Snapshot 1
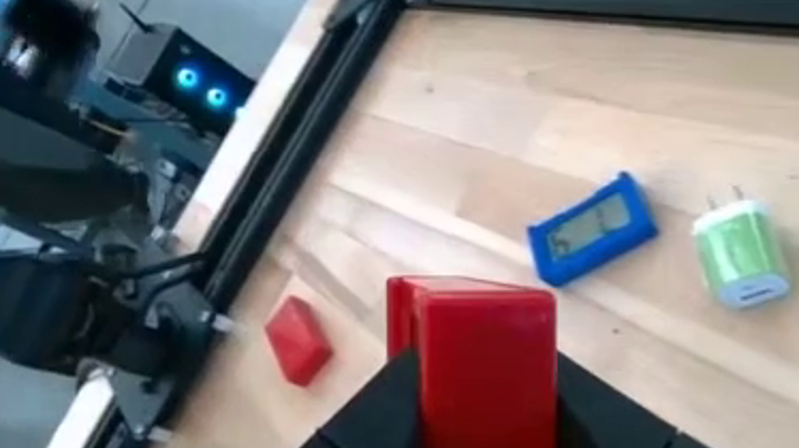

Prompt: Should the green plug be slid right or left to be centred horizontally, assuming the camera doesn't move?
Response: left

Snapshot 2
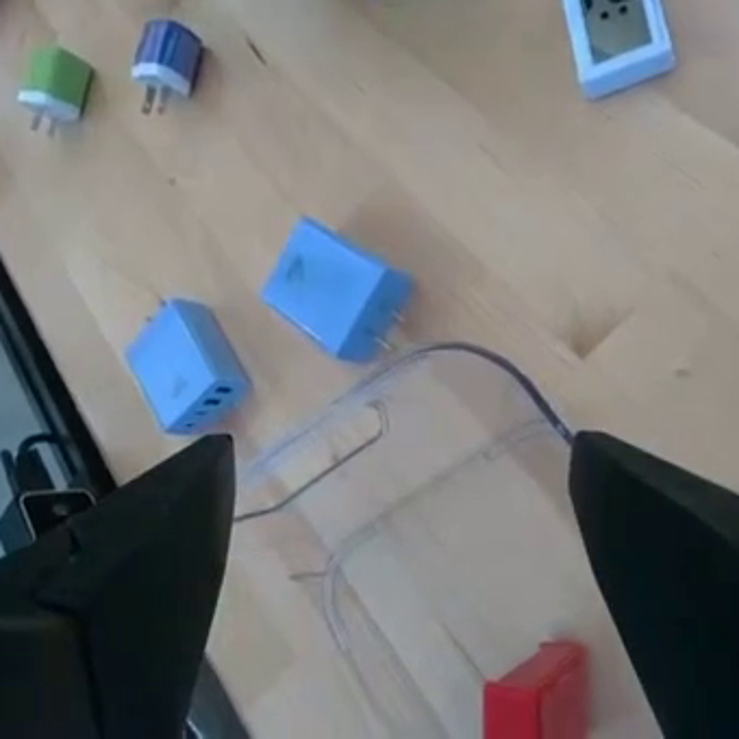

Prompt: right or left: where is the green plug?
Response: left

